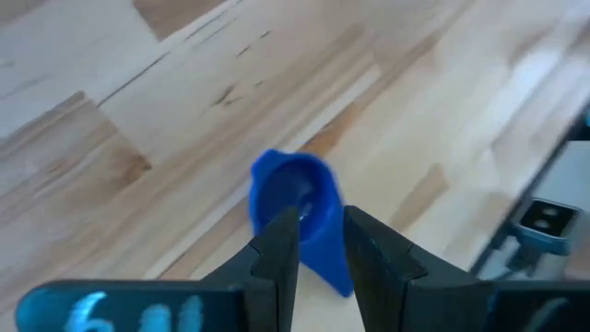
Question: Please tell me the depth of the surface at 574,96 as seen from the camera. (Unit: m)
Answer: 0.372m

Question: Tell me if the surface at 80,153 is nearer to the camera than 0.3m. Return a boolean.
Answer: True

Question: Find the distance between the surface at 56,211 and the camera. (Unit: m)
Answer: 0.127m

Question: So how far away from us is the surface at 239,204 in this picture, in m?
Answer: 0.169m

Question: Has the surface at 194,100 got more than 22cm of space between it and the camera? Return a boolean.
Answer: False

